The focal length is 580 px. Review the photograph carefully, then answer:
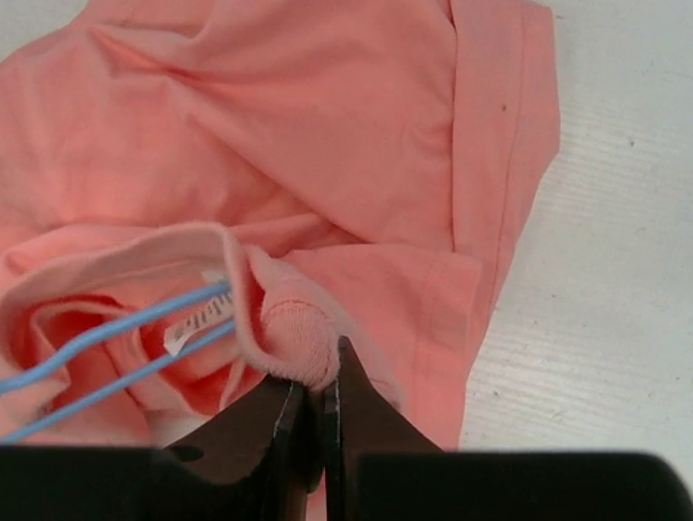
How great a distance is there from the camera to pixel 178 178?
29.2 centimetres

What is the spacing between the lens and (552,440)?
29.8 cm

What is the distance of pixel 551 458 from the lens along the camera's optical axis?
3.4 cm

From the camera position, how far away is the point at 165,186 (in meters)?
0.293

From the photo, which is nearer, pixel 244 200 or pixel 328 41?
pixel 328 41

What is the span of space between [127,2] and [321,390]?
0.269 meters

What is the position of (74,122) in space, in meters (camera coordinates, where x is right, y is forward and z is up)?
(-0.135, 0.287, 0.068)

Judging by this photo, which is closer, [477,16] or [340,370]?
[340,370]

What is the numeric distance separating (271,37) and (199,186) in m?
0.080

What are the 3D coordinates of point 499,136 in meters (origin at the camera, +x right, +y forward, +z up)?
(0.069, 0.263, 0.056)

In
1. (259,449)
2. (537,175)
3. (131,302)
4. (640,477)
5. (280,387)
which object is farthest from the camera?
(537,175)

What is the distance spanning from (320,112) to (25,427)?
212 mm

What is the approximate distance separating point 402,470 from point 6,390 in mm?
296

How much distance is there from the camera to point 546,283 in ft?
0.947

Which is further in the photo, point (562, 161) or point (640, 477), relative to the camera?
point (562, 161)

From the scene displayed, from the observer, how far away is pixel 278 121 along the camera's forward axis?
0.278 metres

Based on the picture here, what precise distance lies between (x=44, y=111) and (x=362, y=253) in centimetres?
17.2

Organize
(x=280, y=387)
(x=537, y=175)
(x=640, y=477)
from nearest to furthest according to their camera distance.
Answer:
(x=640, y=477)
(x=280, y=387)
(x=537, y=175)

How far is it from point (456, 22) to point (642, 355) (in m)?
0.185

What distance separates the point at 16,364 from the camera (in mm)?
263

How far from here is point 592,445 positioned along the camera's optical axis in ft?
0.971

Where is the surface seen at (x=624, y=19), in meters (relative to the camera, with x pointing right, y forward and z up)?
(0.129, 0.270, 0.112)

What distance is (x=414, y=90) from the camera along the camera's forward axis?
26.9cm
